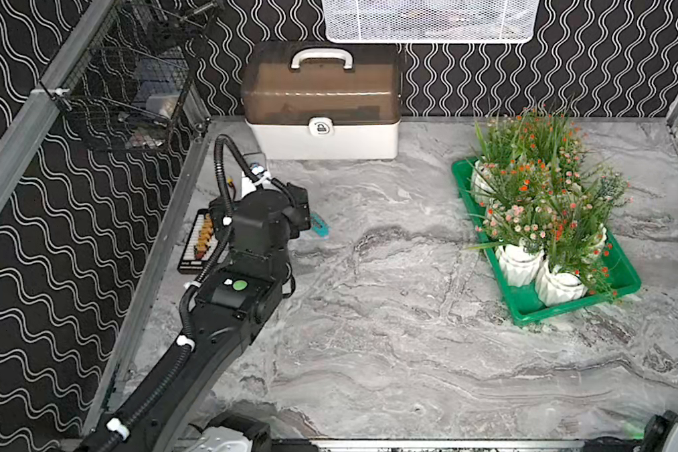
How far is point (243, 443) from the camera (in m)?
0.631
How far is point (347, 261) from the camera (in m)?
0.987
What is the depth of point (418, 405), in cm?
82.0
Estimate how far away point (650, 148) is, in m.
1.169
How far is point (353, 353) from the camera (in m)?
0.875
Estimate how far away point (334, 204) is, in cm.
106.7
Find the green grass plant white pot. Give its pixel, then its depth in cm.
(501, 147), 100.5 cm
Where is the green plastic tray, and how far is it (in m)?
(618, 270), 0.904 m
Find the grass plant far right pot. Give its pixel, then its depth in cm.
(572, 264), 88.2 cm
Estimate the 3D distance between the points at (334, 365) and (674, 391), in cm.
57.5
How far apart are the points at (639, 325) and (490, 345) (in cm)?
27.5
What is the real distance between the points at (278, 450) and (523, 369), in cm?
41.8
